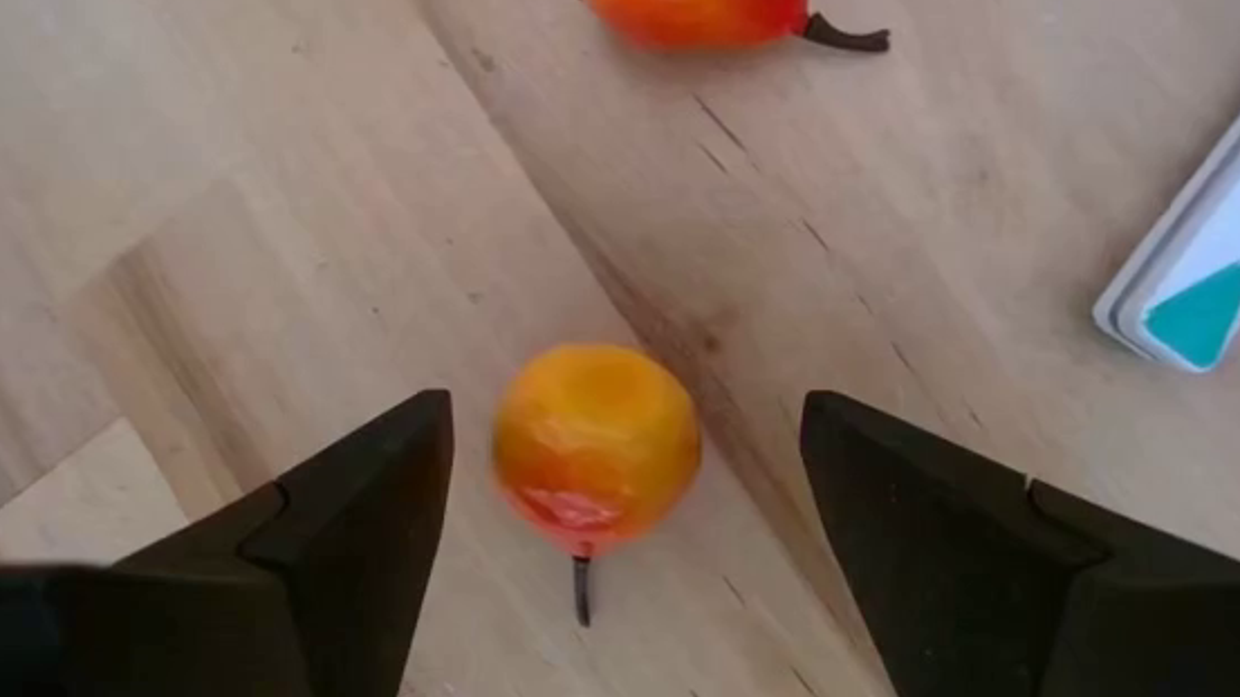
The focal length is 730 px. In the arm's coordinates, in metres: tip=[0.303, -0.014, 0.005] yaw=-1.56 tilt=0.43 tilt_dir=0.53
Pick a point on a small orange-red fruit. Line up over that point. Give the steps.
Small orange-red fruit: pixel (597, 447)
Going straight down, the gripper lands at: (633, 428)
Offset right in the image ≈ -0.004 m
Offset up in the image ≈ -0.001 m
Image right, in the arm's axes = (cos(yaw), sin(yaw)) = (cos(-1.56), sin(-1.56)) = (0.011, -1.000)
Image up, in the arm's axes = (-sin(yaw), cos(yaw)) = (1.000, 0.011)
Move = offset right × image right + offset up × image up = -0.004 × (0.011, -1.000) + (-0.001) × (1.000, 0.011) = (-0.001, 0.004) m
Target = tip + move = (0.303, -0.014) + (-0.001, 0.004) = (0.302, -0.010) m
Distance to move = √((-0.001)² + 0.004²) = 0.004 m
Already lined up (within 0.02 m)? 0.004 < 0.02, so yes
